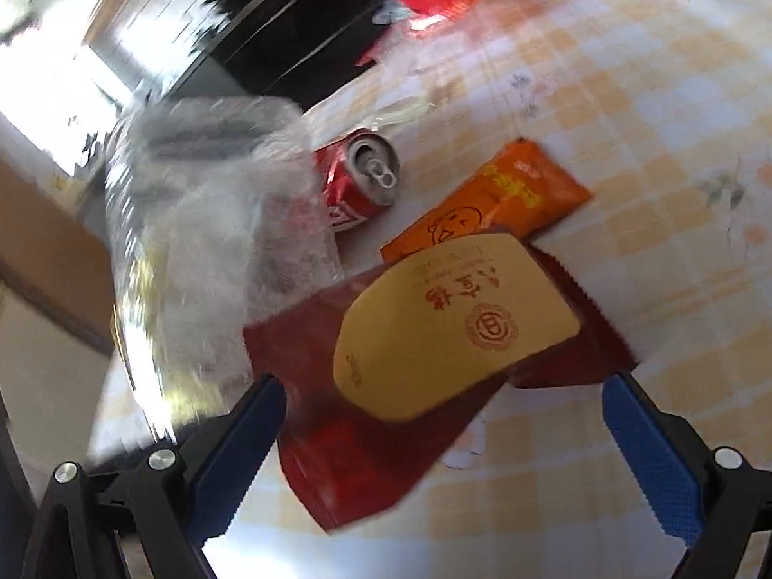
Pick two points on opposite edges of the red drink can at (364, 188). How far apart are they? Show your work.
Physical size ≈ 6.2 cm
Edge pixels: (348, 133), (373, 219)
Apparent size = √((373 - 348)² + (219 - 133)²) = 90 px
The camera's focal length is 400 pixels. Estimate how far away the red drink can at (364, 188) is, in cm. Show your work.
Distance from the camera = focal length × physical size / apparent size = 400 × 6.2 / 90 = 27.6 cm
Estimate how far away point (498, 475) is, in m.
0.143
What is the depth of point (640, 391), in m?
0.092
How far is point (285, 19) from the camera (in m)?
1.548
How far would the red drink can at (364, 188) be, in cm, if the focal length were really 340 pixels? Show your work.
Distance from the camera = focal length × physical size / apparent size = 340 × 6.2 / 90 = 23.4 cm
